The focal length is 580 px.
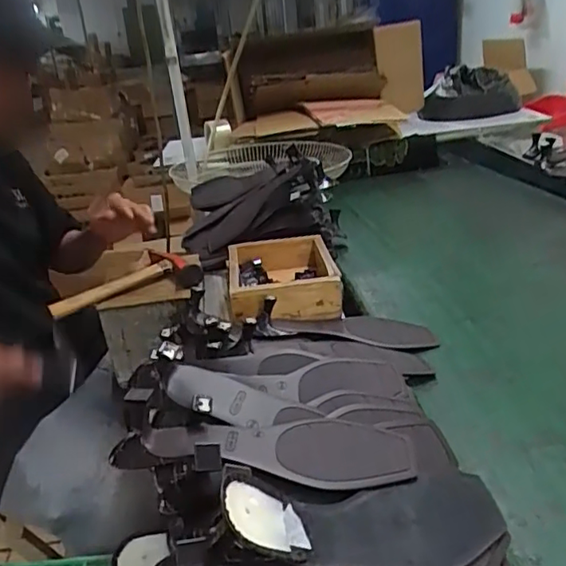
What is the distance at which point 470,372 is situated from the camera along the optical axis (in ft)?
2.274

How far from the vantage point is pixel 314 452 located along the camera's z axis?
45.5 centimetres

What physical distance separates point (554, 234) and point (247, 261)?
0.567 metres

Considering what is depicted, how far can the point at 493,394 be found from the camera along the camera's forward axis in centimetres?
65.2

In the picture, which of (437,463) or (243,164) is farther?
(243,164)

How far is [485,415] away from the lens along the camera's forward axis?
61.9cm

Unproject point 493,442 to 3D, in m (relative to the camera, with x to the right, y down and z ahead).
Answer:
(0.211, 0.160, 0.579)

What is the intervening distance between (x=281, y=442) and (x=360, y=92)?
1.842m

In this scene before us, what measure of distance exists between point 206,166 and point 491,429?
1.387 m

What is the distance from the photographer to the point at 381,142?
5.547ft

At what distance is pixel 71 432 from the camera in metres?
0.835

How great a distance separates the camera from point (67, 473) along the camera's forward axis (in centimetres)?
79.8

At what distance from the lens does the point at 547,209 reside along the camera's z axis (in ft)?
3.813

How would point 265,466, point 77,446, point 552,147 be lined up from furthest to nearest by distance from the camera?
point 552,147
point 77,446
point 265,466

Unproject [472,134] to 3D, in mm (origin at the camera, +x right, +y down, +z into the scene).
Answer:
(592, -465, 1804)

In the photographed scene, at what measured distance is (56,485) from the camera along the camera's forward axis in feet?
2.607

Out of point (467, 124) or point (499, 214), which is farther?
point (467, 124)

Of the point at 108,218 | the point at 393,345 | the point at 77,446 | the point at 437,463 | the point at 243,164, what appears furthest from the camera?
the point at 243,164

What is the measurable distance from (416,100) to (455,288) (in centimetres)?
153.6

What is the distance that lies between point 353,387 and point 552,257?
0.574 metres

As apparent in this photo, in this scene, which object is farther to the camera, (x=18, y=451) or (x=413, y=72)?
(x=413, y=72)

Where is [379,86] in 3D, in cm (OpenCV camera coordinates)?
(35.0, -70.9, 208.3)

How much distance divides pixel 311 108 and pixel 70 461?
142.1 centimetres
